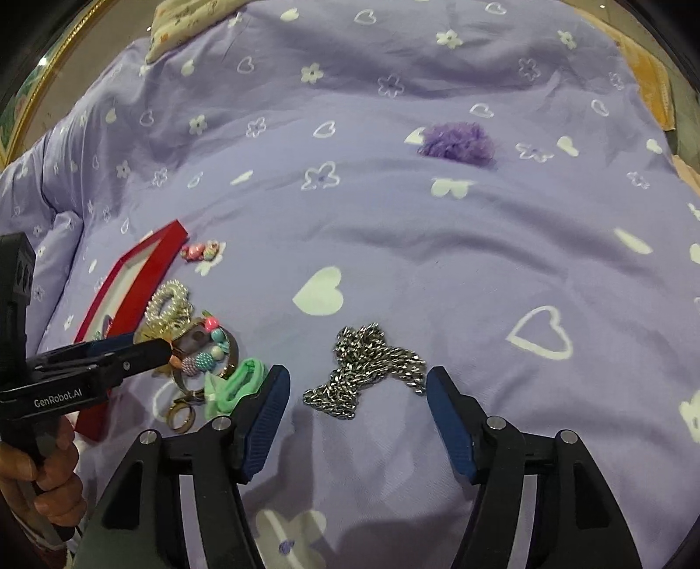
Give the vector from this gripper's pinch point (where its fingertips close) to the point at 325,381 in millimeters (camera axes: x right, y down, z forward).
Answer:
(-17, 6, 8)

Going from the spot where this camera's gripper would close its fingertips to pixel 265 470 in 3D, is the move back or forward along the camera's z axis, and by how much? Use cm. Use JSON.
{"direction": "back", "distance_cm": 2.2}

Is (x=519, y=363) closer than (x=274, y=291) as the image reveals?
Yes

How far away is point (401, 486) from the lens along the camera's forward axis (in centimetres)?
8.8

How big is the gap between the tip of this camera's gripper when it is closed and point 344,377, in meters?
0.009

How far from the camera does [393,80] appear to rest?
32.1 cm

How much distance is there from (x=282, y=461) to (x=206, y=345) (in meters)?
0.10

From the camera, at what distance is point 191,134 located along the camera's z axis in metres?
0.39

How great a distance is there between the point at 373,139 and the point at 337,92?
16.2cm

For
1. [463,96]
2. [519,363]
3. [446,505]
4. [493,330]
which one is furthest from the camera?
[463,96]

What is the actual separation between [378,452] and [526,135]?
1.321ft

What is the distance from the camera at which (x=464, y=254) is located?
16.1 cm

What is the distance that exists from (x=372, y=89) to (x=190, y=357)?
447 mm

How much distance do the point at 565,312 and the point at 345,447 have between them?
0.13 meters

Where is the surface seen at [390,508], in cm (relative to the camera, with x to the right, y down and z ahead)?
(1.4, 8.2, 8.2)

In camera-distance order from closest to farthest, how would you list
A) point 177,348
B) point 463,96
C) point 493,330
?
point 493,330, point 177,348, point 463,96

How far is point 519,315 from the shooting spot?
0.406ft

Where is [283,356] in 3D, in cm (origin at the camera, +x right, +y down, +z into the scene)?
(-4.3, 3.3, 15.5)

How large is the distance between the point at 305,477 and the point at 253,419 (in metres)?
0.05

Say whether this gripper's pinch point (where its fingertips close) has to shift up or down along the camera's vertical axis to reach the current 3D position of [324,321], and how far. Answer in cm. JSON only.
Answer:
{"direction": "up", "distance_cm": 2.4}

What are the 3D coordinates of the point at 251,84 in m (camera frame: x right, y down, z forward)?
(-0.197, -0.407, 0.357)

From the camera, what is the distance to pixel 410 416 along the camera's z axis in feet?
0.36

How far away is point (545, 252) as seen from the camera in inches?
5.66

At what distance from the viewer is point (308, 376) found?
14.2 centimetres

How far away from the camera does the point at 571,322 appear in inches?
4.25

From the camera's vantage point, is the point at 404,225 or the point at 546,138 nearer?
the point at 404,225

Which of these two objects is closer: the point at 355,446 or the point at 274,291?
the point at 355,446
